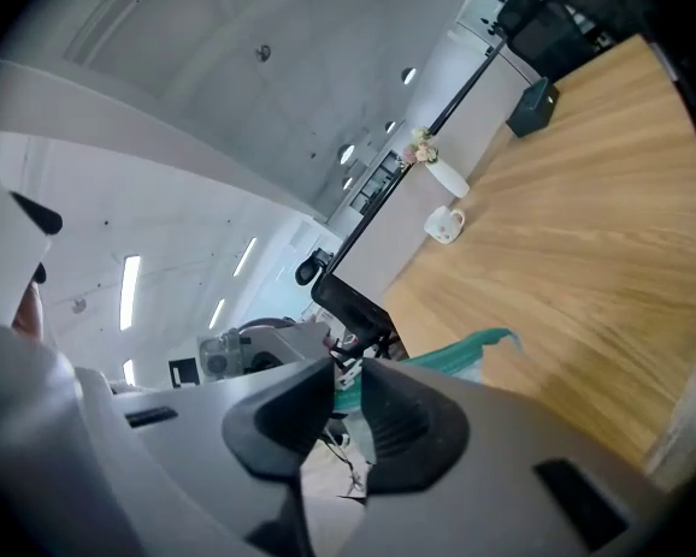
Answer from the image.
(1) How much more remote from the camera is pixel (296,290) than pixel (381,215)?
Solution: About 186.9 inches
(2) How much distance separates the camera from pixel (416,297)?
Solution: About 21.0 inches
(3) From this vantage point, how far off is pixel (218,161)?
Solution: About 40.5 inches
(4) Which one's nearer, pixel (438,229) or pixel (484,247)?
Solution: Pixel (484,247)
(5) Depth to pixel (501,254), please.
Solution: About 12.3 inches
